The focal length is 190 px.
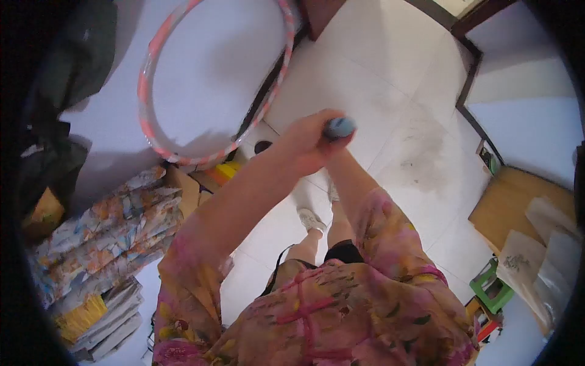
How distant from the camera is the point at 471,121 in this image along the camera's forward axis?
836 mm

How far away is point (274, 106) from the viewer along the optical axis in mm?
1023

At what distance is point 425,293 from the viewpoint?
0.13 m

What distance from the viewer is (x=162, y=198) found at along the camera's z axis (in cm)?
48.1

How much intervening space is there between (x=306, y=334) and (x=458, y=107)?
143.9cm

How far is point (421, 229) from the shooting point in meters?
1.12

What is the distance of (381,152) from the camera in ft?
3.36

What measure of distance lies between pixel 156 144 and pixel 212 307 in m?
0.57

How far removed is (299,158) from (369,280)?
0.565ft

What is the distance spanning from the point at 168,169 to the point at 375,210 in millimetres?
691

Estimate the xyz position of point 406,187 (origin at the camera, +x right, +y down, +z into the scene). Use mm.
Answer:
(650, -6, 1058)

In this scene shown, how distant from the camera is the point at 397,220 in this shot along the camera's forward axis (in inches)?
10.00

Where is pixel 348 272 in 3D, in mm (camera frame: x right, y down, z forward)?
(62, 118, 237)

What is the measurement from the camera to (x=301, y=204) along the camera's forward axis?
3.856 feet

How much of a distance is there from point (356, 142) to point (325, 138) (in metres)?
0.86

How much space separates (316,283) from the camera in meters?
0.24

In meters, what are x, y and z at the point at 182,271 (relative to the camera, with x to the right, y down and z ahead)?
(-0.138, 0.094, 0.163)
